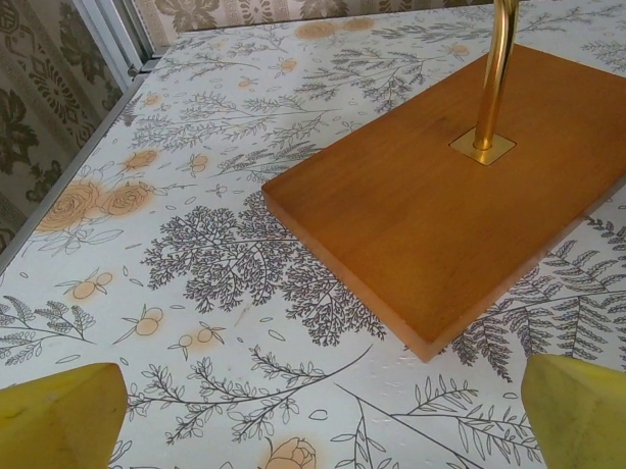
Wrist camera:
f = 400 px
Between the spot at column 247, row 275 and the spot at column 65, row 186, what's closest to the camera?
Answer: the spot at column 247, row 275
Out of the spot at column 227, row 341 and the spot at column 184, row 184, which is closer in?
Answer: the spot at column 227, row 341
Tell me the distance between the camera and the spot at column 131, row 259. Report lengths in centimetres. A rough figure will do.
Answer: 22 cm
Please report the distance between the lens and the spot at column 238, row 279. Report lengths in centimetres. A rough figure will do.
Answer: 20 cm
How far back from the lens is the spot at column 278, row 333, in centimetres? A rough figure will do.
Answer: 18 cm
